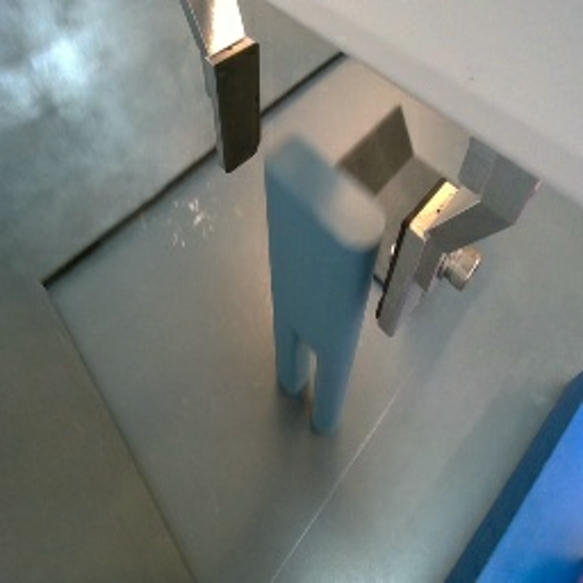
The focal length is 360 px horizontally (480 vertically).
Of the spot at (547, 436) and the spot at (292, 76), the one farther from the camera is the spot at (292, 76).
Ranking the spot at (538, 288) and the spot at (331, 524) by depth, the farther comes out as the spot at (538, 288).
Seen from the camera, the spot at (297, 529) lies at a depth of 22.1 cm.
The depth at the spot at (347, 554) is 21.5 cm.
